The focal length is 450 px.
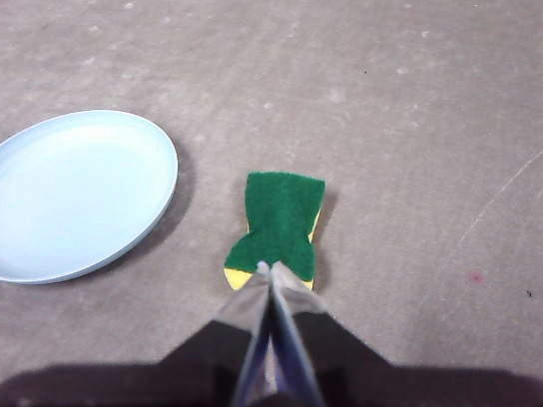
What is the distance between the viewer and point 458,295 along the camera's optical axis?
1.105 feet

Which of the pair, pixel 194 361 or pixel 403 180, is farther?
pixel 403 180

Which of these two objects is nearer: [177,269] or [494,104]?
[177,269]

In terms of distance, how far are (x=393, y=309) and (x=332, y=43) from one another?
0.361 m

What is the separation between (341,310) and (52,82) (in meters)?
0.451

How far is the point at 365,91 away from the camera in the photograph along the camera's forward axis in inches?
19.55

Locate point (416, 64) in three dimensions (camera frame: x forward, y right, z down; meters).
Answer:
(0.520, 0.169, -0.162)

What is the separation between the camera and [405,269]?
0.354 meters

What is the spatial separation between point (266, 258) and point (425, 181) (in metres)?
0.174

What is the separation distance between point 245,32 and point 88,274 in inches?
14.97

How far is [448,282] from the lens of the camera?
34.4 cm

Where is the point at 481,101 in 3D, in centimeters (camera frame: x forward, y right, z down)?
(47.0, 21.9, -10.7)

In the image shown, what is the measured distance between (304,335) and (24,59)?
2.091 feet

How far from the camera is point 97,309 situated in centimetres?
35.3

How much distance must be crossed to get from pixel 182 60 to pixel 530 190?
41.4 cm

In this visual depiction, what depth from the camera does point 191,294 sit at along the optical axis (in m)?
0.355

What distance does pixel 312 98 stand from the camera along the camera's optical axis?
0.498 metres

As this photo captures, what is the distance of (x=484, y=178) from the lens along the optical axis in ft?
1.329

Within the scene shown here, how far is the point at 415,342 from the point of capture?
318 millimetres

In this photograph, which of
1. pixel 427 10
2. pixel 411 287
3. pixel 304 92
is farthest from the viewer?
pixel 427 10

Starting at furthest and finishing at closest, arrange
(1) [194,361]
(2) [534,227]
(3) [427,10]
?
1. (3) [427,10]
2. (2) [534,227]
3. (1) [194,361]

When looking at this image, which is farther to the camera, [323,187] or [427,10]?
[427,10]

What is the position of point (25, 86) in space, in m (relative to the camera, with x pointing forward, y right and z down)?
(0.551, -0.301, -0.144)
